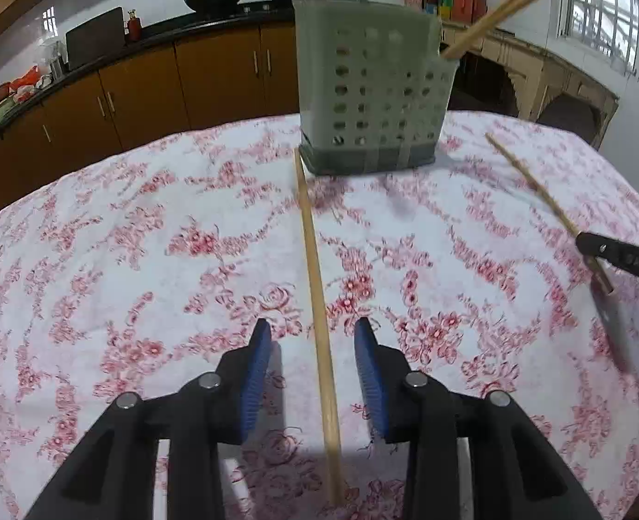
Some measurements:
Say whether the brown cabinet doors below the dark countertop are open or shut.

shut

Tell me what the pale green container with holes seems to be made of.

It seems to be made of plastic.

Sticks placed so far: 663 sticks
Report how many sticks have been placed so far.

663 sticks

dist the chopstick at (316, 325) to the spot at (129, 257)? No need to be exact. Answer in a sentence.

The chopstick at (316, 325) and the spot at (129, 257) are 143 millimeters apart.

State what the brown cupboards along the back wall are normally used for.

storing kitchen items

